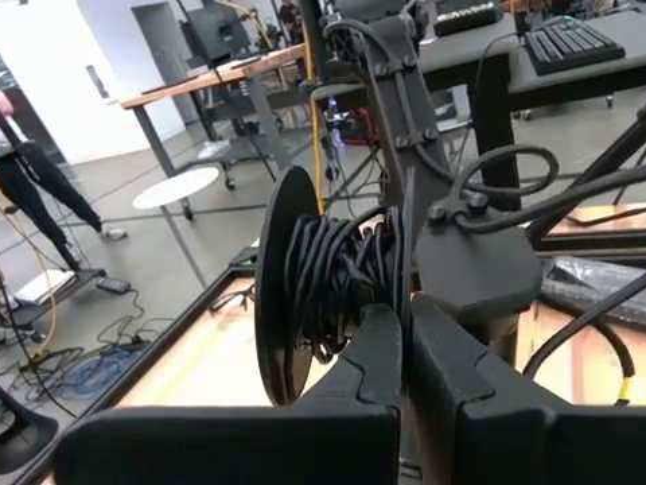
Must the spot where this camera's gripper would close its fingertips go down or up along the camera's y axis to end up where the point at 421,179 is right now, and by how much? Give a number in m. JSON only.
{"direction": "up", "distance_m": 0.068}

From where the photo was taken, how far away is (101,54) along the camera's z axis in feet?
17.299

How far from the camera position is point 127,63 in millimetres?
5426

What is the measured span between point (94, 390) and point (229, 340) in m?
1.663

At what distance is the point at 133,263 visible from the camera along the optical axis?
10.551ft

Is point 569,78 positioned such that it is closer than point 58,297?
Yes

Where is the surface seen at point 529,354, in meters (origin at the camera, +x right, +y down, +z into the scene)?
(0.233, 0.127, 0.470)

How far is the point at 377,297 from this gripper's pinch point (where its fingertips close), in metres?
0.009

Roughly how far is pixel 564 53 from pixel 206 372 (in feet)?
2.942

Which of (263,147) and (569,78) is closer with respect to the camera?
(569,78)

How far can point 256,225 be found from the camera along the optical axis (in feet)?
10.313

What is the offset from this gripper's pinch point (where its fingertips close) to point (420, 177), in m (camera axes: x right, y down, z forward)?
(0.055, -0.070, 0.222)

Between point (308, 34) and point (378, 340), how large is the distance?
3.406 ft

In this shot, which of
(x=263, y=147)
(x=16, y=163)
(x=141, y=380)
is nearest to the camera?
(x=141, y=380)

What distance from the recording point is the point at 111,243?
3746 millimetres

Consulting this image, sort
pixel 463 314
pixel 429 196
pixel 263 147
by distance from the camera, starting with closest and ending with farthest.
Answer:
pixel 463 314
pixel 429 196
pixel 263 147

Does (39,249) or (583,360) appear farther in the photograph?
(39,249)

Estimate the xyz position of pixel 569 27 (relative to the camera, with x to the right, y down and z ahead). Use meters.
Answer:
(0.616, -0.536, 1.033)

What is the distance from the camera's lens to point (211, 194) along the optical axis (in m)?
4.074

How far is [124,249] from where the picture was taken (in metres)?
3.493

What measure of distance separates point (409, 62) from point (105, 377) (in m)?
2.171

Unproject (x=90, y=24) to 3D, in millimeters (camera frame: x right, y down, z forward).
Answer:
(-2598, -2448, 5139)

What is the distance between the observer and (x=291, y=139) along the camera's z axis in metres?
3.372

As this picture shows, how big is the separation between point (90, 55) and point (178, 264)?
3.732 meters

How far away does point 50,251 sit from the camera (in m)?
3.209

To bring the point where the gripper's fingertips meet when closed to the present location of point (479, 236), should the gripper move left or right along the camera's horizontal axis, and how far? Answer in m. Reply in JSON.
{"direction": "right", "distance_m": 0.065}

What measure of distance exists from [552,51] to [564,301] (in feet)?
2.101
